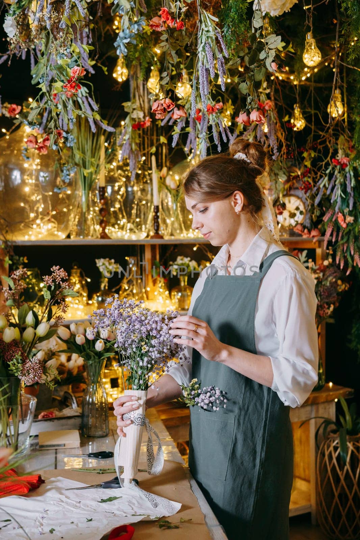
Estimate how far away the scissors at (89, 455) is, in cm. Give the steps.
Edge pixels: (64, 456), (113, 456)
Real size across the line of sight ≈ 15.7 cm
Size in the image = 113 - 64 = 49 px
Focal length ≈ 500 px
Depth = focal length · real size / size in the image = 500 · 15.7 / 49 = 160.2 cm
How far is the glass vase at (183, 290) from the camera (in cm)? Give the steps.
Edge pixels: (185, 274), (178, 310)
Real size across the line of sight ≈ 19.7 cm
Size in the image = √((185 - 178)² + (310 - 274)²) = 37 px
Depth = focal length · real size / size in the image = 500 · 19.7 / 37 = 266.2 cm
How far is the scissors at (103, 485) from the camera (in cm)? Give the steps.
Edge pixels: (68, 490), (135, 479)
Real size across the line of sight ≈ 17.6 cm
Size in the image = √((135 - 68)² + (490 - 479)²) = 68 px
Depth = focal length · real size / size in the image = 500 · 17.6 / 68 = 129.4 cm
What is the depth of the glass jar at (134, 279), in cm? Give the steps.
Edge pixels: (133, 256), (133, 299)
Real size across the line of sight ≈ 22.3 cm
Size in the image = 299 - 256 = 43 px
Depth = focal length · real size / size in the image = 500 · 22.3 / 43 = 259.3 cm
